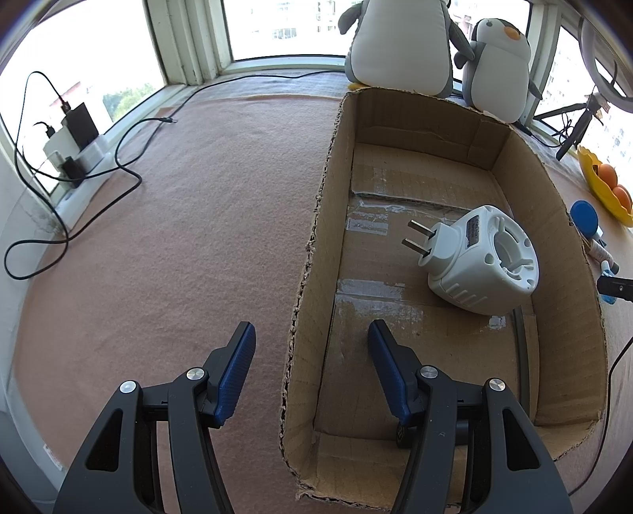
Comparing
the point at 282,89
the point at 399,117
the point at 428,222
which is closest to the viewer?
the point at 428,222

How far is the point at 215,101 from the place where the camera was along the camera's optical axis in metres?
0.314

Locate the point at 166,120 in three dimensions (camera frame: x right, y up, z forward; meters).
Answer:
(-0.227, 0.222, 0.281)

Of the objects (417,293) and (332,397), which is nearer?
(332,397)

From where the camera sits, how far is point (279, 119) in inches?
10.06

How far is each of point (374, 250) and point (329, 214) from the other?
0.053 meters

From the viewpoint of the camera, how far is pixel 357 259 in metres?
0.151

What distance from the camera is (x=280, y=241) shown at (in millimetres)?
165

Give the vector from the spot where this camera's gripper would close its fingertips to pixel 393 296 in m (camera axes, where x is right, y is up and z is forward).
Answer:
(0.048, 0.015, 0.006)

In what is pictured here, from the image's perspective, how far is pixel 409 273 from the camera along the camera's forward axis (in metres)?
0.143

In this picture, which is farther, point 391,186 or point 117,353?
point 391,186

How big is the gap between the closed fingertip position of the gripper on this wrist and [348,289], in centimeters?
3.1

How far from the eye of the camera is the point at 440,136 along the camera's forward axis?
0.624 feet

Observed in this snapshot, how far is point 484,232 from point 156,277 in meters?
0.211

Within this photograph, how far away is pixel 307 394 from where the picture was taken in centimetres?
8.5

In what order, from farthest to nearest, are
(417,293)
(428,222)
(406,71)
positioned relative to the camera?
(406,71), (428,222), (417,293)

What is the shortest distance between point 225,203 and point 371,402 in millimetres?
176

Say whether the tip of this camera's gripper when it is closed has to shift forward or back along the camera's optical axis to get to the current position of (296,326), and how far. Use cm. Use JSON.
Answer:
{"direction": "back", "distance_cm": 5.8}

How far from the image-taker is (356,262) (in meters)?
0.150

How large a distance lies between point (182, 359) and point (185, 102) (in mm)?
439

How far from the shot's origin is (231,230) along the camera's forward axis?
0.563 ft

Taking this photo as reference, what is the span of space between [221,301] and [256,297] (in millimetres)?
23

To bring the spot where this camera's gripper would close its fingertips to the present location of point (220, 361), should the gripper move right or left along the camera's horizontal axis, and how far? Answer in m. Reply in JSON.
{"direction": "left", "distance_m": 0.034}

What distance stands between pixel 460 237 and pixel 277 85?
395mm

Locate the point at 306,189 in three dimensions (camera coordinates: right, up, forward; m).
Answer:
(-0.004, 0.060, 0.189)

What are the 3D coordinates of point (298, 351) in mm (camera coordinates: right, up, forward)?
(-4, -28, 74)

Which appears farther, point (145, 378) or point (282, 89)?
point (282, 89)
